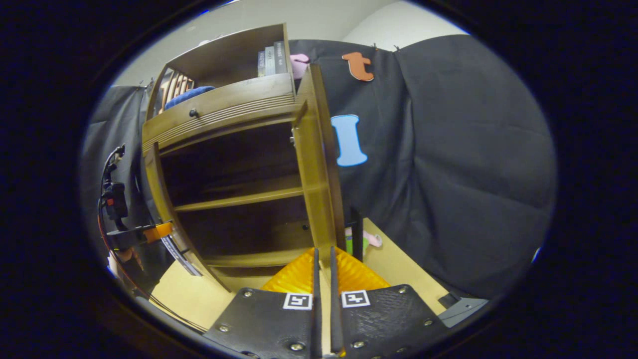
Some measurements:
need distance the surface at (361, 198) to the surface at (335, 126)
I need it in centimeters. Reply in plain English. The segment joining the surface at (361, 198) and the surface at (335, 126) has a length of 49 cm.
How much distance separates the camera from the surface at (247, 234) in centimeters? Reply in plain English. Looking through the camera, the surface at (247, 234) is about 60 cm away.
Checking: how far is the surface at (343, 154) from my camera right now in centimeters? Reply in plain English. Relative to the camera, the surface at (343, 154) sits at a depth of 83 cm.
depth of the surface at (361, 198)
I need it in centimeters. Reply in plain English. In camera coordinates, the surface at (361, 198) has a depth of 92 cm.
